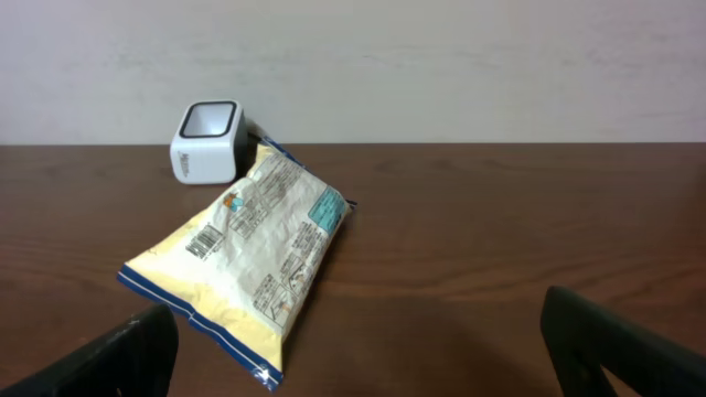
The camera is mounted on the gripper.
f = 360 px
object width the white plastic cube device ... 10 centimetres
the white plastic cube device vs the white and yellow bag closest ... the white and yellow bag
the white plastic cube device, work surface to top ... 8 centimetres
